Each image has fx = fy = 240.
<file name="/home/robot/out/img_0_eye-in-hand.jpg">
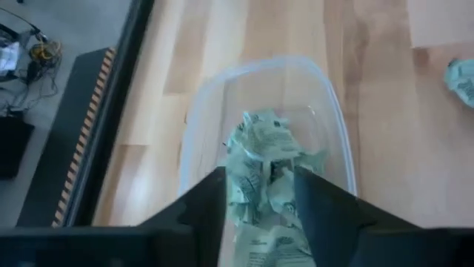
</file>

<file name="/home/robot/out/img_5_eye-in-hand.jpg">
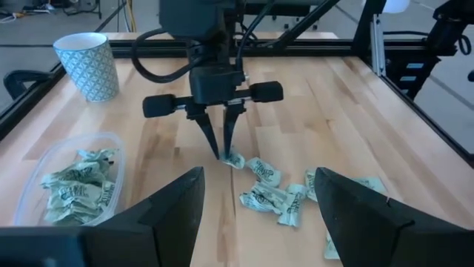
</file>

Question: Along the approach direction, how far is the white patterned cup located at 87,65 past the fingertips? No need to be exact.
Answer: 32 centimeters.

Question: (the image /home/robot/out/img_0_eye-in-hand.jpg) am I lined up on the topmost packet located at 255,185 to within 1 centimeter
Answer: Nope.

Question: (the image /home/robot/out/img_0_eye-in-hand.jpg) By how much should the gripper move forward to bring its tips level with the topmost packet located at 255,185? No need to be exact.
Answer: 3 centimeters.

